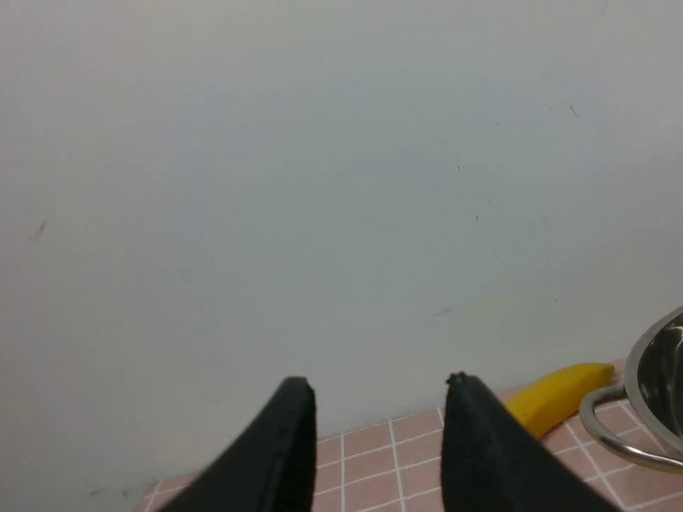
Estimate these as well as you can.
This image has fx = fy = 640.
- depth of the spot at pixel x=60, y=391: 61.6 centimetres
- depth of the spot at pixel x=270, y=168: 54.3 centimetres
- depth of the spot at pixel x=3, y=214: 56.4 centimetres
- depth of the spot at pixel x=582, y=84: 51.3 centimetres
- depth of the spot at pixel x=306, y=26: 50.7 centimetres
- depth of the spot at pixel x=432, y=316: 57.8 centimetres
